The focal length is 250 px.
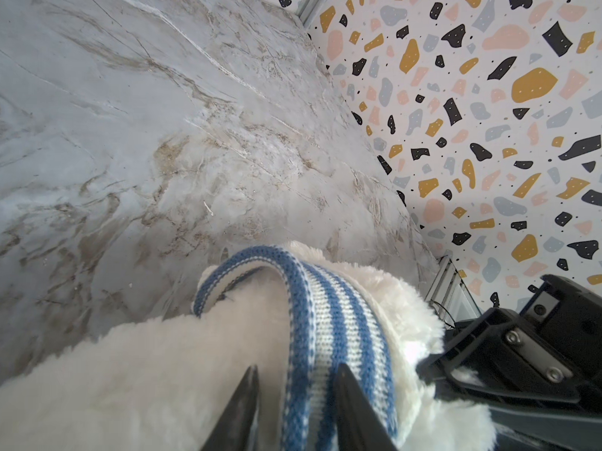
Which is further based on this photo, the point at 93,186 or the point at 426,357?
the point at 93,186

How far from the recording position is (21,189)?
19.9 cm

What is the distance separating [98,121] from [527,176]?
30.29 inches

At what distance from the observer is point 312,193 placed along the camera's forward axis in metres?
0.43

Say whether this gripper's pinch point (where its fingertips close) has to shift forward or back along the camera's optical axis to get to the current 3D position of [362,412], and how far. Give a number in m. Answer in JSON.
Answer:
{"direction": "back", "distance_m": 0.023}

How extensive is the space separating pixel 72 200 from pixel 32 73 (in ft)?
0.41

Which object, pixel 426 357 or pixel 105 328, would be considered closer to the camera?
pixel 426 357

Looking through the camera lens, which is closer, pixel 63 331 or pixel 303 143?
pixel 63 331

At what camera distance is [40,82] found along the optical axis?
239mm

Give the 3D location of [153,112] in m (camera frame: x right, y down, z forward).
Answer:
(-0.173, -0.123, 0.300)

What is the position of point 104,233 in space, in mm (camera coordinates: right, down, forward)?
(-173, 7, 221)

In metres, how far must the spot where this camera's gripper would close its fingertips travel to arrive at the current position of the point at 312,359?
0.01

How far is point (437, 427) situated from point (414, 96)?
697 mm

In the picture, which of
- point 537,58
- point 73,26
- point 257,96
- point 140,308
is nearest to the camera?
point 140,308

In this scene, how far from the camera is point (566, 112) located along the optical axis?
51.6 centimetres

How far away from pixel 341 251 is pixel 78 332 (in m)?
0.33

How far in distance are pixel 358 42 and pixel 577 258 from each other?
69.1cm

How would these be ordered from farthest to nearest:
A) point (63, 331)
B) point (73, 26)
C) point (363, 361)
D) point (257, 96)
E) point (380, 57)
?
point (380, 57) → point (257, 96) → point (73, 26) → point (63, 331) → point (363, 361)

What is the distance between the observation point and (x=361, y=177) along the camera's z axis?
55.6 cm

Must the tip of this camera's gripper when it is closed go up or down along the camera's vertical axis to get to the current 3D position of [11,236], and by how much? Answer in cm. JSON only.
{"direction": "up", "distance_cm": 4.7}

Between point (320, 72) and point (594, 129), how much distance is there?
1.823 ft

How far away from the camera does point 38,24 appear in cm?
25.9

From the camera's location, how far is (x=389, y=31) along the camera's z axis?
635mm

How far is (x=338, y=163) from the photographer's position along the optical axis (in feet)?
1.70

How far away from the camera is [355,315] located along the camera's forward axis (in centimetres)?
12.0

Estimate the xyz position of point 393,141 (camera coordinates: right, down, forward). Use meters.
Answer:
(0.248, -0.210, 0.695)

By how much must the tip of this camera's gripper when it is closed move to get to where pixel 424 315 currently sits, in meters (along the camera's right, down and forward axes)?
(0.066, -0.012, 0.038)
